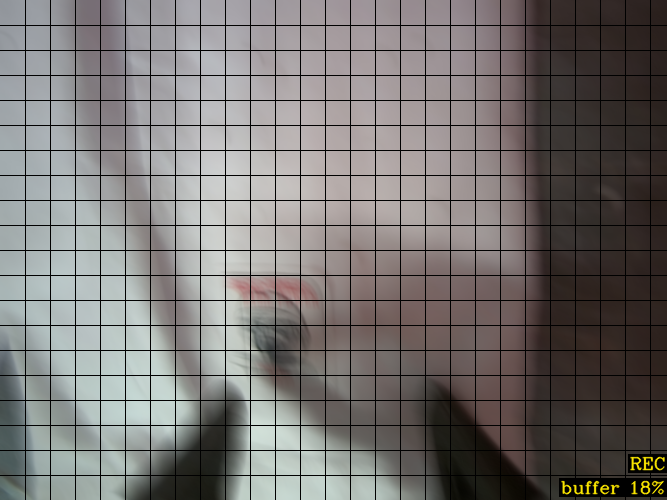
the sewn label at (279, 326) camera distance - 0.10 m
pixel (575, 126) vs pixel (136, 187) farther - pixel (136, 187)
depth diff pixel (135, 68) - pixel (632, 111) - 0.02 m
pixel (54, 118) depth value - 0.11 m
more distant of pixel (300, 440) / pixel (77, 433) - pixel (77, 433)
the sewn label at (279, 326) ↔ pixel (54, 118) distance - 0.12 m
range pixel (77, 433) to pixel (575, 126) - 0.23 m
